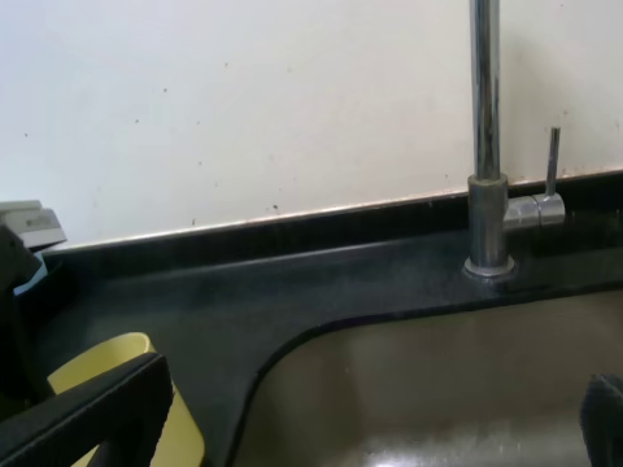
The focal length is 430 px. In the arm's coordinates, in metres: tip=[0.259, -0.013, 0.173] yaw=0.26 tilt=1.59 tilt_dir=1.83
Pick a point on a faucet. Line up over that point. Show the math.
Faucet: pixel (484, 144)
Spot straight below the gripper: below the picture
Offset right in the picture ≈ 0.087 m
Offset up in the picture ≈ 0.306 m
Picture right, in the arm's axes = (cos(yaw), sin(yaw)) = (cos(0.26), sin(0.26)) = (0.966, 0.257)
Picture up, in the arm's axes = (-sin(yaw), cos(yaw)) = (-0.257, 0.966)
Move = offset right × picture right + offset up × picture up = 0.087 × (0.966, 0.257) + 0.306 × (-0.257, 0.966) = (0.005, 0.318) m
New position = tip + move = (0.259, -0.013) + (0.005, 0.318) = (0.264, 0.305) m
Distance to move = √(0.005² + 0.318²) = 0.318 m
Lined up before the move (within 0.02 m)? 0.318 ≥ 0.02, so no
